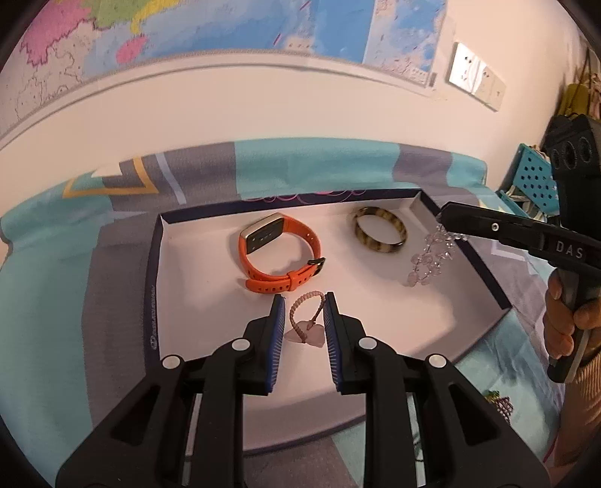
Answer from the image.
Depth of the surface at (139, 270) from the viewer (m)?
Answer: 0.161m
How far off is the surface at (277, 84) from whoever took this picture (m)?
Answer: 0.219m
what depth is the surface at (265, 94) at
Give it in m.
Answer: 0.224m
Please give distance of the surface at (277, 84) from the surface at (251, 74). Give it in m.
Answer: 0.033m
Are the camera and the surface at (248, 116) separated by more than 0.3m? (Y/N)
Answer: N
